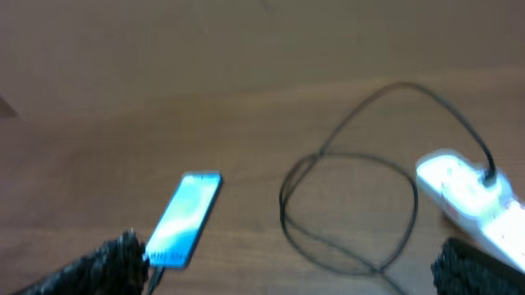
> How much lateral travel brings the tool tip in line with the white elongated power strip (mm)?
Right 234 mm
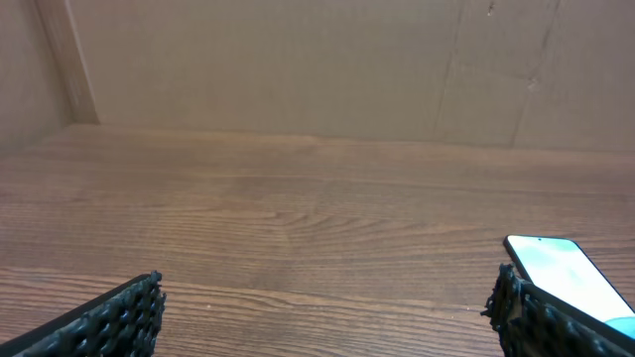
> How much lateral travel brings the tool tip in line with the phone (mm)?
Right 242 mm
